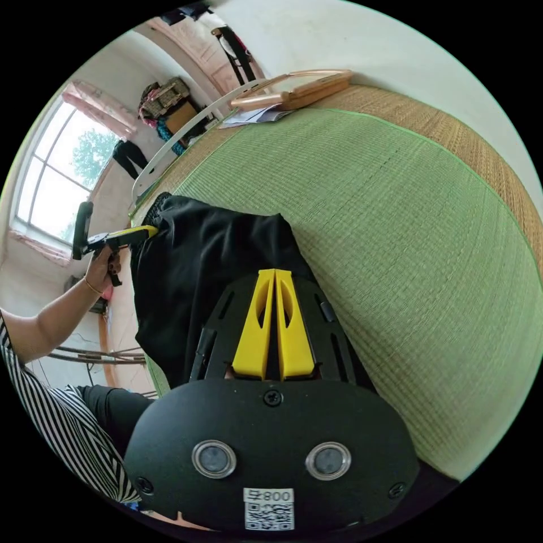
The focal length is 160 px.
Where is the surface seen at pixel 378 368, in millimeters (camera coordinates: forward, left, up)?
(179, -150, -134)

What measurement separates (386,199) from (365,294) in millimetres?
183

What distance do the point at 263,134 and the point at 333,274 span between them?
0.552 meters

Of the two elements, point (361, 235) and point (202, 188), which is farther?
point (202, 188)

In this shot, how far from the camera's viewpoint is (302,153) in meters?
0.335

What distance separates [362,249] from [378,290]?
69 mm

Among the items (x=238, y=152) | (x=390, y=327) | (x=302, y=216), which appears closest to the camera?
(x=390, y=327)

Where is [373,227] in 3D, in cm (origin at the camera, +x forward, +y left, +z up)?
(23.2, -16.6, 8.3)

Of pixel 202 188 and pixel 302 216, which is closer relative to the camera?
pixel 302 216

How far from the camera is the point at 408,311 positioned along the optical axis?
18.3cm

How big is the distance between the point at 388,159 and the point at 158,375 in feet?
2.510

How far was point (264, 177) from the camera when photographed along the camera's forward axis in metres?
0.356

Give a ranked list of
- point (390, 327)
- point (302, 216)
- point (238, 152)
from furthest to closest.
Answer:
1. point (238, 152)
2. point (302, 216)
3. point (390, 327)

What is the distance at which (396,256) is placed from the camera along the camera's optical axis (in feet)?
0.681

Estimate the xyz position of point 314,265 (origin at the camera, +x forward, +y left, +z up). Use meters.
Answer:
(0.256, -0.064, 0.017)

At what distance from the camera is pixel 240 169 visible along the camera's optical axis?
1.338 ft

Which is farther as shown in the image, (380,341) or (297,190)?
(297,190)

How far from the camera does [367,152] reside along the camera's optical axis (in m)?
0.266

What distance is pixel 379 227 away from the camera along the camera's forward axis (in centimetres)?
22.7

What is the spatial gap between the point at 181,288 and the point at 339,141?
0.526 m

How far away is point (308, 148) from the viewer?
13.09 inches

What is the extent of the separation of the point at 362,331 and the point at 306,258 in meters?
0.146

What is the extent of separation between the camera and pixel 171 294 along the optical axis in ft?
1.057
